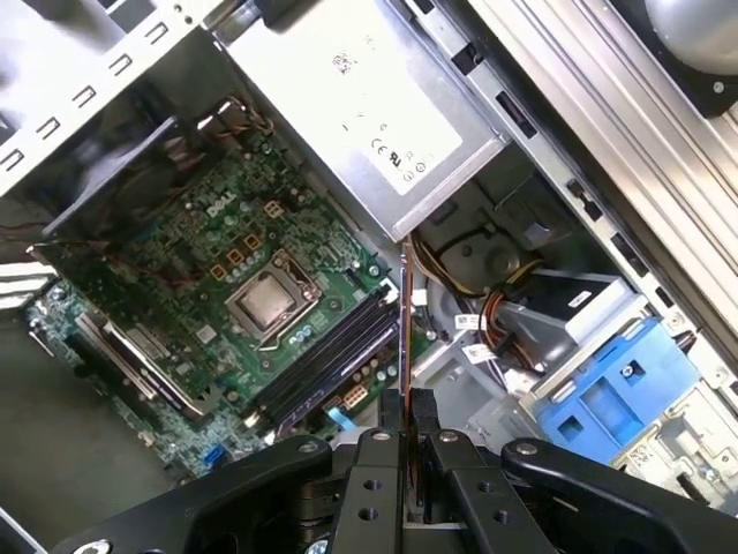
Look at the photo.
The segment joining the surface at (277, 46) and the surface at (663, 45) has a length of 346 mm.
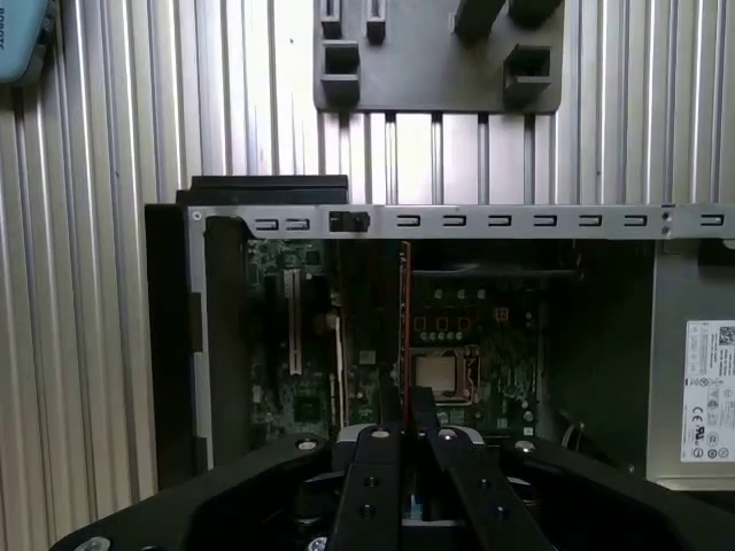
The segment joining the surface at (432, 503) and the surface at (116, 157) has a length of 400 mm.
